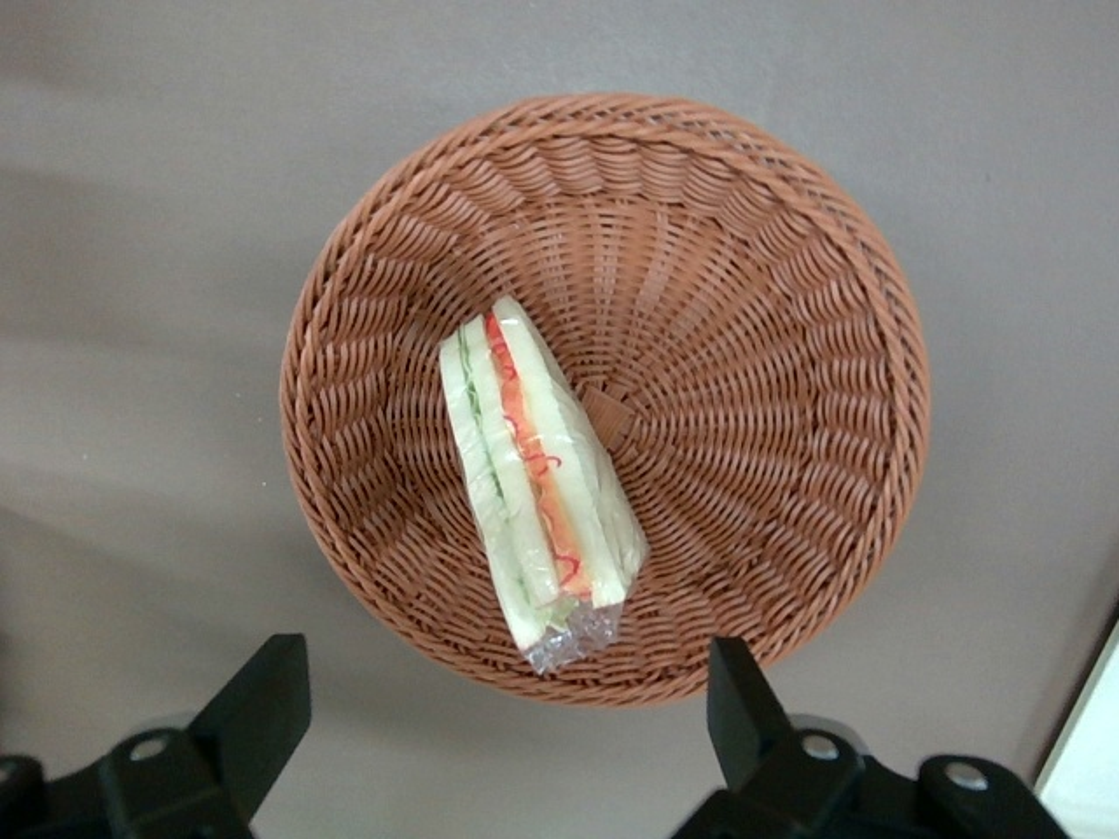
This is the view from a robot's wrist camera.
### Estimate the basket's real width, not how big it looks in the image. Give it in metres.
0.287 m

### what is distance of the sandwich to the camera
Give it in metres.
0.274 m

